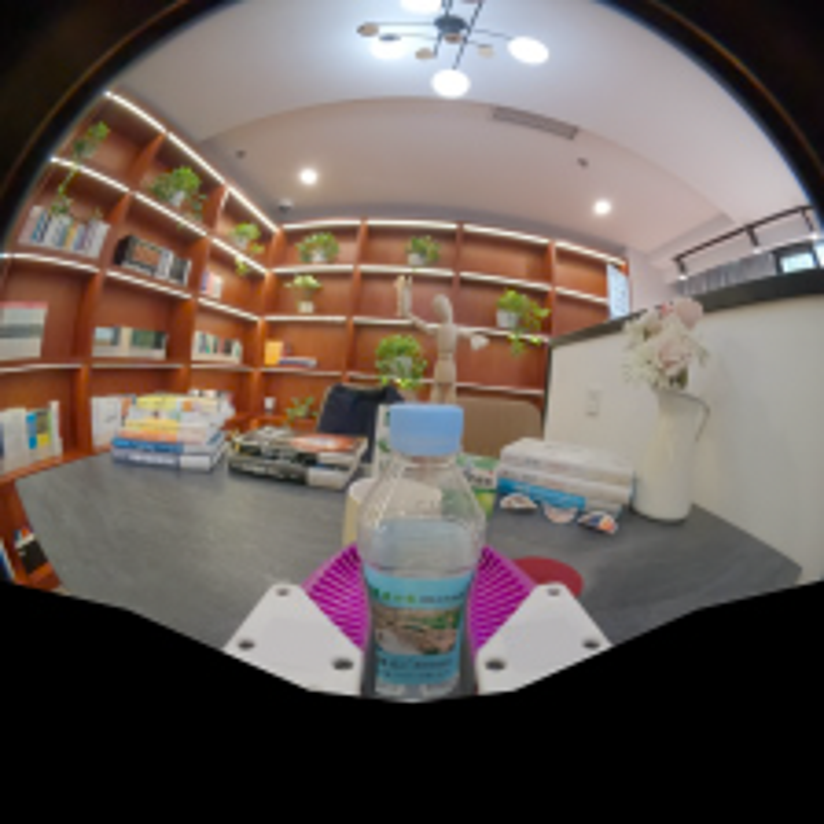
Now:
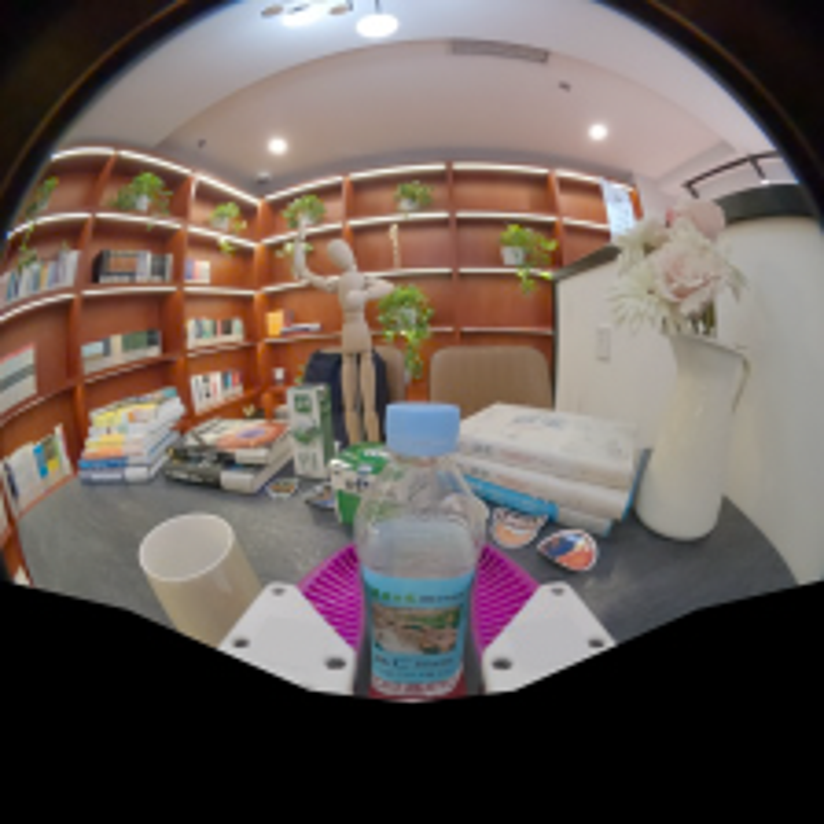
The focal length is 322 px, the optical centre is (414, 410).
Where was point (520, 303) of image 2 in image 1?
[508, 364]
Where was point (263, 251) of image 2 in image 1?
[272, 280]
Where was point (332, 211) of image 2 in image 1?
[346, 253]
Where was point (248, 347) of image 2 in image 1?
[243, 372]
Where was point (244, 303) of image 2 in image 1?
[246, 327]
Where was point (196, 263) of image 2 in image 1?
[211, 276]
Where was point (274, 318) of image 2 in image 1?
[272, 347]
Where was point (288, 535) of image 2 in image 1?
hidden
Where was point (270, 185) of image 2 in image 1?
[290, 215]
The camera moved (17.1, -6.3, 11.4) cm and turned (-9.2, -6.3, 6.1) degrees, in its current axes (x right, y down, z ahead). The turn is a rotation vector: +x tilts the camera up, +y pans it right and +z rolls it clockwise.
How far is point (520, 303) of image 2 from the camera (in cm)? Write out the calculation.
Match in image 1: (508, 364)
Lens distortion: too large to triangulate
Depth by eye ~ 220.5 cm
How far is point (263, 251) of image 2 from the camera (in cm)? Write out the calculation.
Match in image 1: (272, 280)
Lens distortion: too large to triangulate
Depth by eye ~ 223.6 cm
